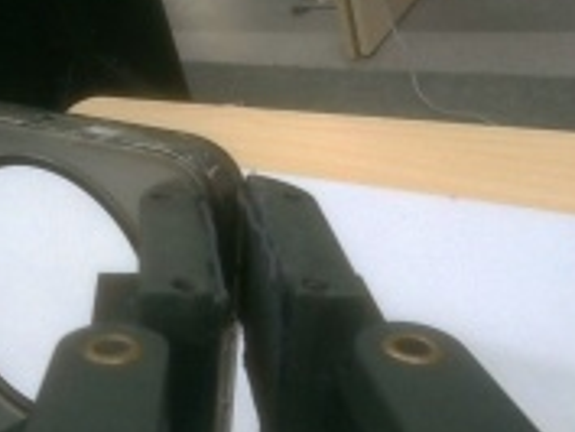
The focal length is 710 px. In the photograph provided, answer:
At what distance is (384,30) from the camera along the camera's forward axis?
193.5 centimetres

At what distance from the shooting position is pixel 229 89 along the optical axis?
1960mm

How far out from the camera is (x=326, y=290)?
7.9 cm

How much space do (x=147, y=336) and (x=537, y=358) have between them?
28.1 centimetres

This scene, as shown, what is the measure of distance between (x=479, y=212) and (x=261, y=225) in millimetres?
322

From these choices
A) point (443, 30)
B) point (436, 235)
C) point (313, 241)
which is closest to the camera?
point (313, 241)

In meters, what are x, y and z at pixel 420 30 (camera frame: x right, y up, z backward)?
(0.342, 0.491, -1.942)

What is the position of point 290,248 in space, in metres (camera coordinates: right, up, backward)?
(0.000, -0.004, -0.087)

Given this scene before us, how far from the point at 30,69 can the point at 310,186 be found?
49.33 inches

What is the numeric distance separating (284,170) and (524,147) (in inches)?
5.93

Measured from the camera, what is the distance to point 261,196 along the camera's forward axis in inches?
4.14

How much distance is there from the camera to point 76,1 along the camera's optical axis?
1477 millimetres

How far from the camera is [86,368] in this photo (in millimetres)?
66

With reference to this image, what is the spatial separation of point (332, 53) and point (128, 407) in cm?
196.2

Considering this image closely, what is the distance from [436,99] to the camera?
5.536 feet

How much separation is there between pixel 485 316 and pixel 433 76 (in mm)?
1491

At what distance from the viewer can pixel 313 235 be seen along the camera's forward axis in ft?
0.302

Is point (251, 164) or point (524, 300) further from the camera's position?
point (251, 164)

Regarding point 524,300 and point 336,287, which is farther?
point 524,300

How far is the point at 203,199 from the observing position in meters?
0.109

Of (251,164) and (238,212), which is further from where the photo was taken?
(251,164)

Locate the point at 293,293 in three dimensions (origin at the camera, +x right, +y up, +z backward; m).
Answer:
(0.000, -0.008, -0.078)

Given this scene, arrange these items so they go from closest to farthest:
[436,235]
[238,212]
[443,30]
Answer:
[238,212], [436,235], [443,30]
